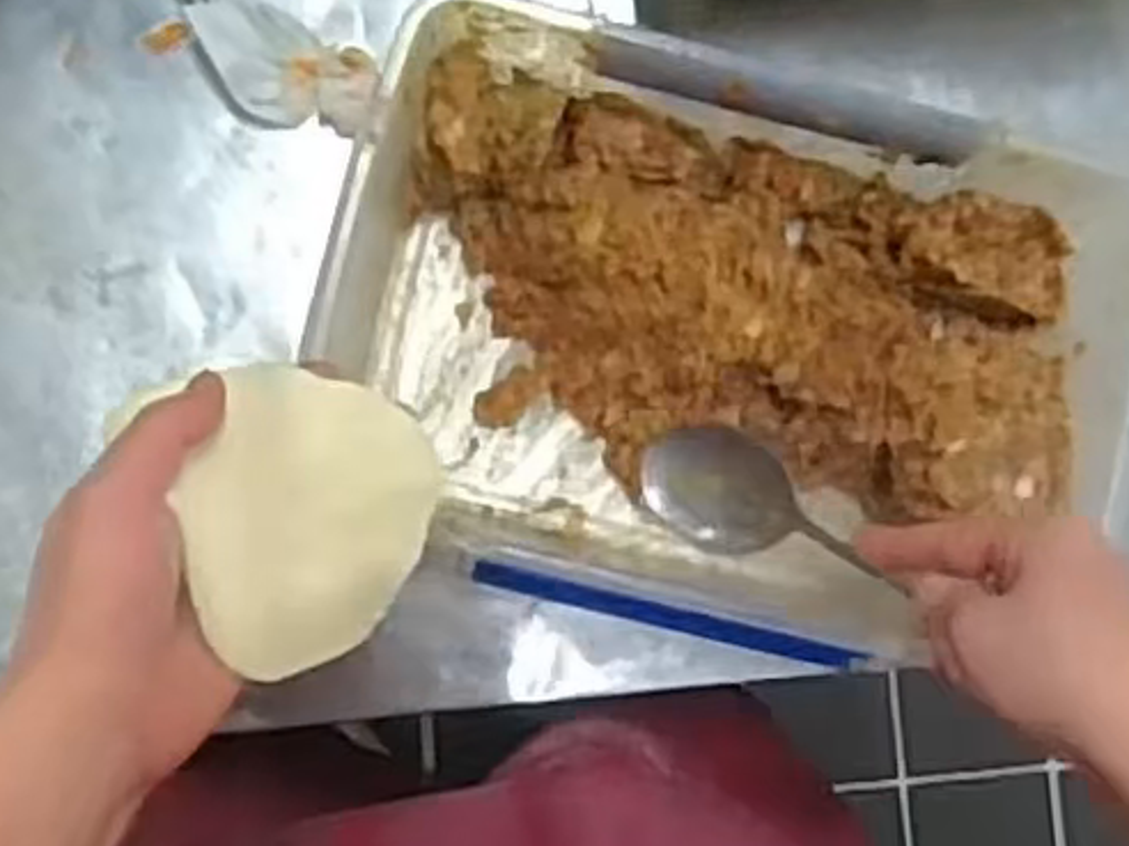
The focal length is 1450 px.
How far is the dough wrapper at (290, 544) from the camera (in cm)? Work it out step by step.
Opposite edges: (280, 365), (280, 683)
Physical size ≈ 10.6 cm
Size in pixels = 683 - 365 = 318 px
Distance = focal length × physical size / size in pixels = 1450 × 10.6 / 318 = 48.3 cm
